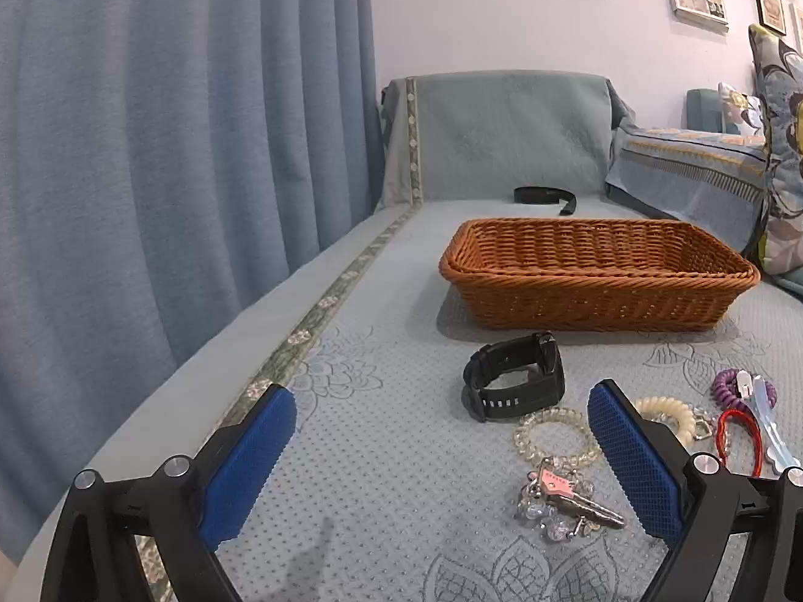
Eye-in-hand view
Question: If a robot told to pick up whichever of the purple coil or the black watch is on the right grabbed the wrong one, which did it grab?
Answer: the black watch

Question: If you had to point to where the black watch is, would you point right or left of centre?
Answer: right

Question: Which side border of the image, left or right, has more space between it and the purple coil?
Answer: left

